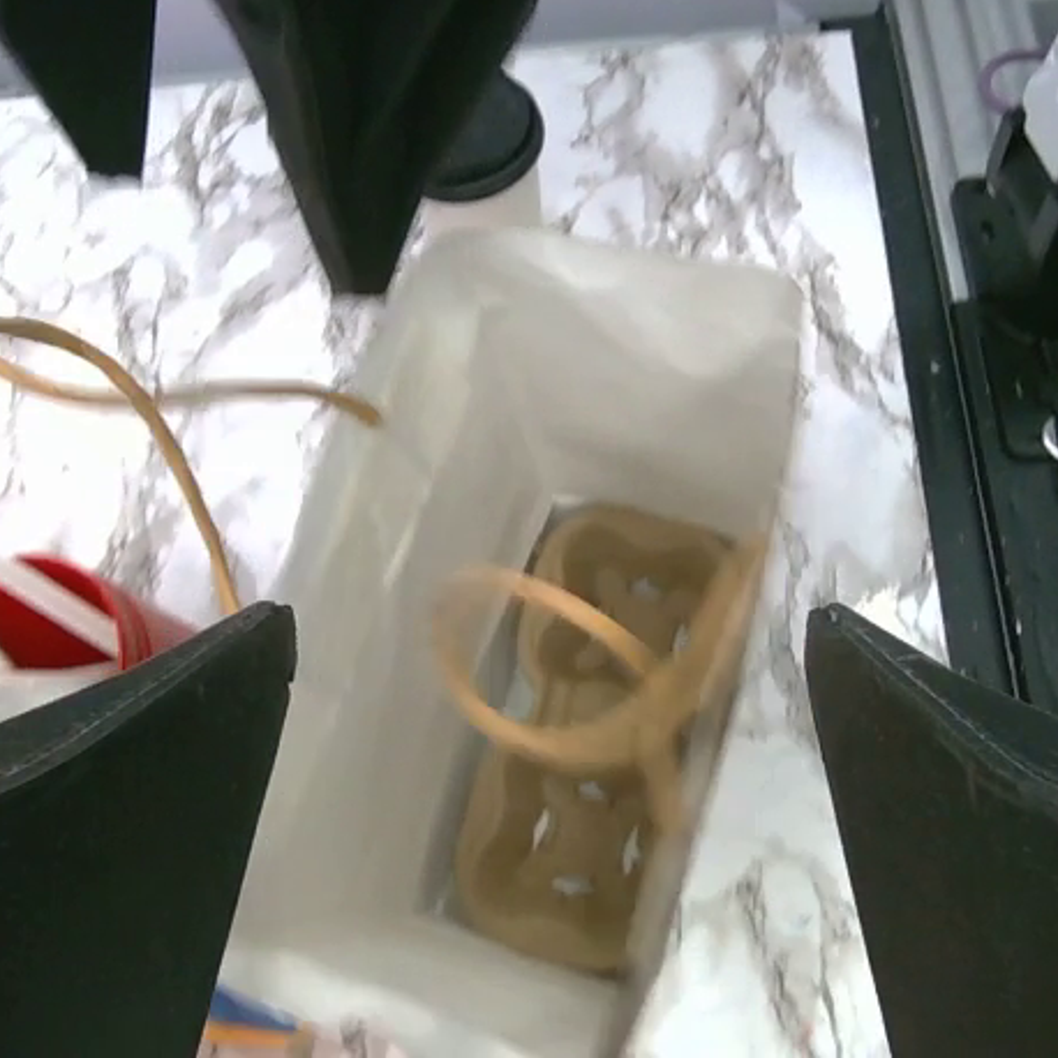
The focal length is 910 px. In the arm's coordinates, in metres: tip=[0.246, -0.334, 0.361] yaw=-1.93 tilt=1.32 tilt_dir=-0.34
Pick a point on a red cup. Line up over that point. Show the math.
Red cup: pixel (33, 641)
Spot straight below the gripper: (646, 835)
Offset right in the picture ≈ -0.272 m
Offset up in the picture ≈ 0.077 m
Picture right, in the arm's axes = (cos(yaw), sin(yaw)) = (cos(-1.93), sin(-1.93)) = (-0.352, -0.936)
Picture up, in the arm's axes = (-sin(yaw), cos(yaw)) = (0.936, -0.352)
Move = offset right * picture right + offset up * picture up = -0.272 * (-0.352, -0.936) + 0.077 * (0.936, -0.352) = (0.168, 0.227) m
Goal = tip + move = (0.246, -0.334) + (0.168, 0.227) = (0.414, -0.107) m
Length of the move = sqrt(0.168^2 + 0.227^2) = 0.282 m
Already lined up (within 0.02 m)? 0.282 >= 0.02, so no
